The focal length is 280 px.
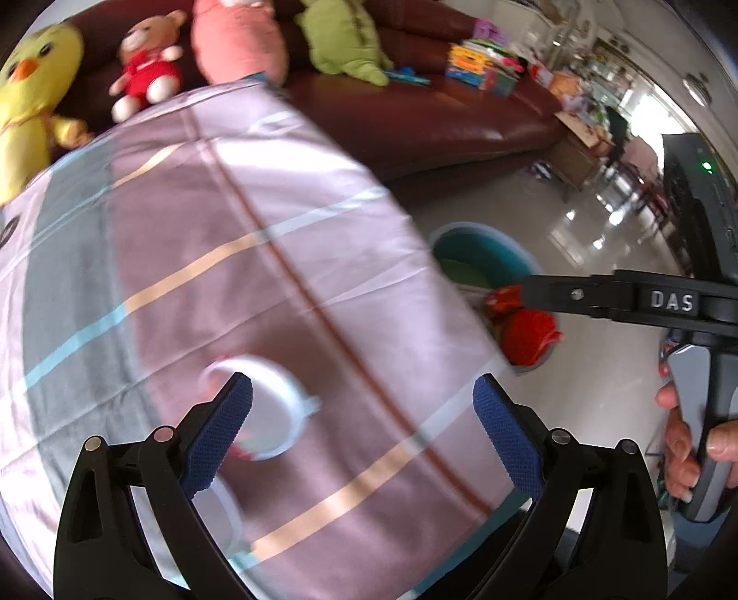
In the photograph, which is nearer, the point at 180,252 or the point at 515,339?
the point at 180,252

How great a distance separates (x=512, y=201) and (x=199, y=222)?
59.54 inches

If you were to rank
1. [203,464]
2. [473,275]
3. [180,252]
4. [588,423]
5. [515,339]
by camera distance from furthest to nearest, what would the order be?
[588,423], [473,275], [515,339], [180,252], [203,464]

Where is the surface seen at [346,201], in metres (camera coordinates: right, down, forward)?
(-0.015, -0.101, 0.276)

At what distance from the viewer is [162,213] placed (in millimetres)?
231

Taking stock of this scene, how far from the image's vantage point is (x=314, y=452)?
0.161m

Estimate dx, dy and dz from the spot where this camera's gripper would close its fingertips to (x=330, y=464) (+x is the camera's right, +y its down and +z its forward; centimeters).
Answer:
(-1.9, 6.9, 2.9)

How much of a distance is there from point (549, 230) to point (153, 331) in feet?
5.449

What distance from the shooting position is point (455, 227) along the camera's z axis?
386mm

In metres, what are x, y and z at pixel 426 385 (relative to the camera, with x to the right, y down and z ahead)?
(0.048, 0.062, 0.198)

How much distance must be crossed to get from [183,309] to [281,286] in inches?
3.22

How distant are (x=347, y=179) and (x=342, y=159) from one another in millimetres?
29

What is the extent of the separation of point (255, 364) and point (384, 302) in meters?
0.111

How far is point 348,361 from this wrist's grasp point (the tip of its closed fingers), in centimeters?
6.7

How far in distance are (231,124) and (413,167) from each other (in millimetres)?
466

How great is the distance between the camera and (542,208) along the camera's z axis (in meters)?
1.372

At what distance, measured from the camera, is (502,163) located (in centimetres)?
100.1

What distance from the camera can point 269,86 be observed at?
0.360m

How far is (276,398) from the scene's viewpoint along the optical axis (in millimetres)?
154

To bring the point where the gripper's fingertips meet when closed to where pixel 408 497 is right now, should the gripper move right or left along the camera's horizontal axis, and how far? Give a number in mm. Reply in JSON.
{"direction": "right", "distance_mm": 32}

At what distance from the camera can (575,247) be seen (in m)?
1.271

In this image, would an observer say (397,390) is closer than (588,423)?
Yes

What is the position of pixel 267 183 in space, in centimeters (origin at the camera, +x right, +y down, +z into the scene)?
(-9.8, -12.4, 27.2)

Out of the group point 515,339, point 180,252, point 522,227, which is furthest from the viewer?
point 522,227

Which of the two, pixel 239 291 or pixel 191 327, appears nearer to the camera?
pixel 191 327

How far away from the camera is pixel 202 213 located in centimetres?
23.9

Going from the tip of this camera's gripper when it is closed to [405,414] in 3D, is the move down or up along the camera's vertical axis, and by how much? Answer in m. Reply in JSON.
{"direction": "down", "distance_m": 0.044}
